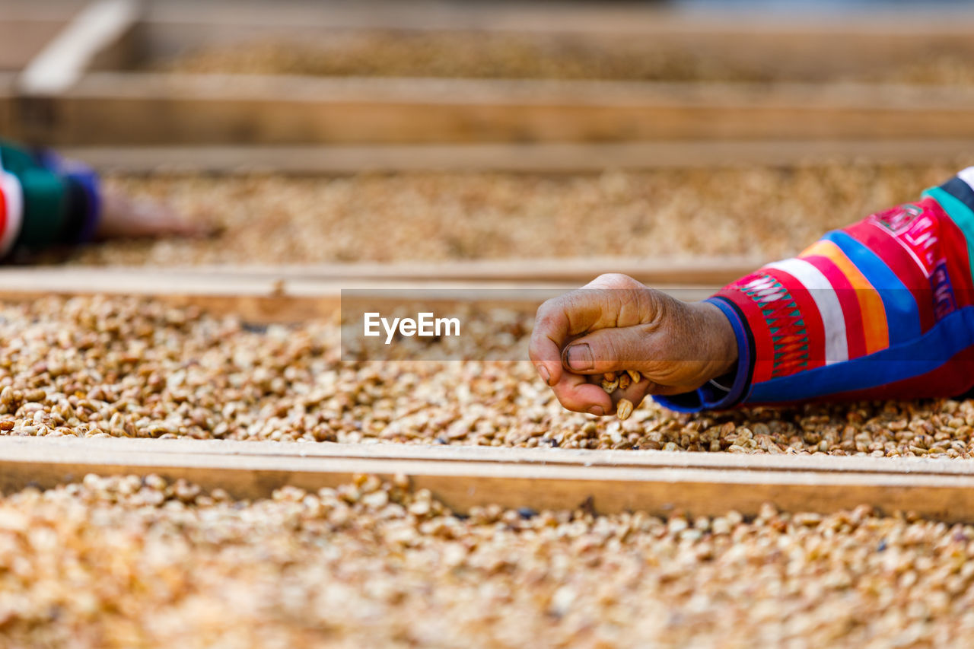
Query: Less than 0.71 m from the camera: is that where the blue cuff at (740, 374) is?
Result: No.
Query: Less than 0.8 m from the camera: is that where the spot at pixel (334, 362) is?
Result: No.
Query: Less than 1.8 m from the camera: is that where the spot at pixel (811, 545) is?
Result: Yes.
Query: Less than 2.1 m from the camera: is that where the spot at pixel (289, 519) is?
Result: Yes.
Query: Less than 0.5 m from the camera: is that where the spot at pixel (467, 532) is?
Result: No.
